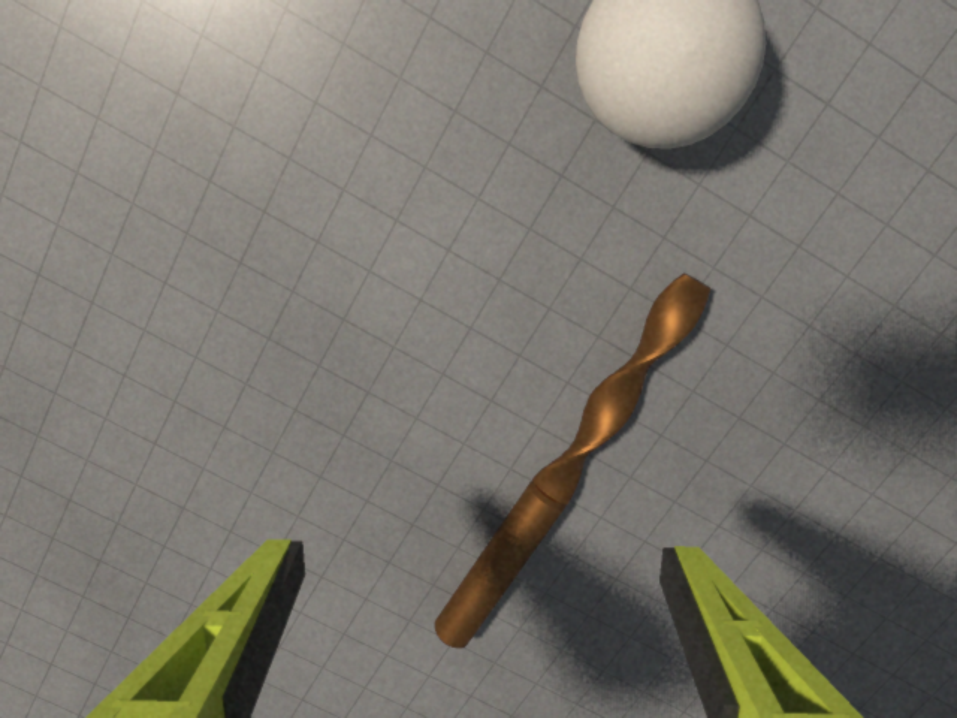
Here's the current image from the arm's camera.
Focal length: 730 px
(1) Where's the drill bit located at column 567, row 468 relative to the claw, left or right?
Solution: right
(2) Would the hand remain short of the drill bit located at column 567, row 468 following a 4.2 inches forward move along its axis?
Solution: No.
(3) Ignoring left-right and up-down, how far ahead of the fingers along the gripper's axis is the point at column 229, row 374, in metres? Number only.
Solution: 0.075
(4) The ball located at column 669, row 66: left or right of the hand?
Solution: right
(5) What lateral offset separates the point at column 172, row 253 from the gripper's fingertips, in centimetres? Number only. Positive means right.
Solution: -8.5
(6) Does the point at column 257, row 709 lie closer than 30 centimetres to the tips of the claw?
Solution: Yes.
